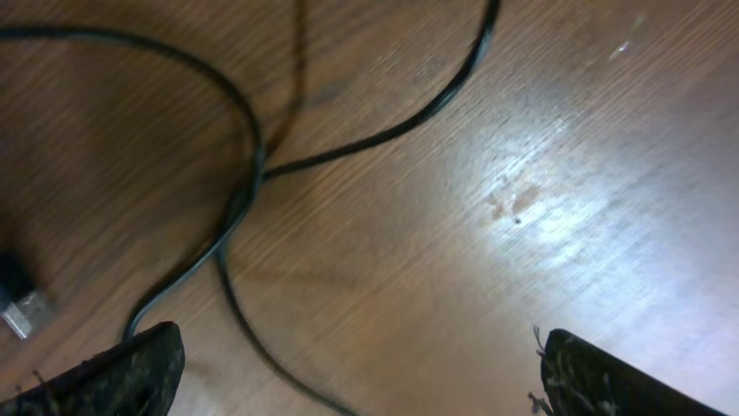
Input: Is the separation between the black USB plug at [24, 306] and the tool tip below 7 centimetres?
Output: no
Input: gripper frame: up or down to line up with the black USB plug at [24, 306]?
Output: down
